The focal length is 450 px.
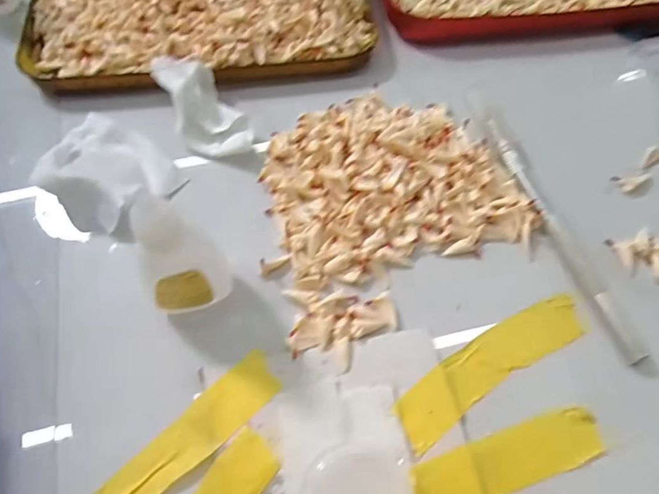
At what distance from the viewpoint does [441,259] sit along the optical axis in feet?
0.688

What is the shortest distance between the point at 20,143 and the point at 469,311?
9.77 inches

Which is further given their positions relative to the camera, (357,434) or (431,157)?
(431,157)

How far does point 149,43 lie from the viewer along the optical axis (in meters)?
0.251

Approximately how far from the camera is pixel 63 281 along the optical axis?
0.199 metres

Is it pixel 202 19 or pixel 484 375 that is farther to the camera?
pixel 202 19

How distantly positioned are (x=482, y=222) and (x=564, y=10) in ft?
0.534

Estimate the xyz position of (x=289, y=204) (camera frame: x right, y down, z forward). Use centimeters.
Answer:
(-1.9, -2.0, 21.4)

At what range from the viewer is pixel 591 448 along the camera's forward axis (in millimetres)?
173

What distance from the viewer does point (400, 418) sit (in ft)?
0.560

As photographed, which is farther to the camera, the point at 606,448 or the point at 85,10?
the point at 85,10

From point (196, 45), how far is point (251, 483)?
0.728 ft

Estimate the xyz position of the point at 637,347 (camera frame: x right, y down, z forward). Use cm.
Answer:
(12.5, 4.1, 18.8)

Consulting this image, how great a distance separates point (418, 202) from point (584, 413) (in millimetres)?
110

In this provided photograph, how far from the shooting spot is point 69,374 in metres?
0.179

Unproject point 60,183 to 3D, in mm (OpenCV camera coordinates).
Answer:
(-119, -28, 195)

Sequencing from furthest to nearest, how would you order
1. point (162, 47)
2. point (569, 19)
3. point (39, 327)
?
point (569, 19) → point (162, 47) → point (39, 327)

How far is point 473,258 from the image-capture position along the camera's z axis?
21.1 cm

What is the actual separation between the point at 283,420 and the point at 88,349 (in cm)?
9.2

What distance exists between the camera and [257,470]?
161 millimetres

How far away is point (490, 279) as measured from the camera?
0.205 meters

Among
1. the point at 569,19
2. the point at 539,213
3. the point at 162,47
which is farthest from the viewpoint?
the point at 569,19

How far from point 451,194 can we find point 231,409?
138 millimetres
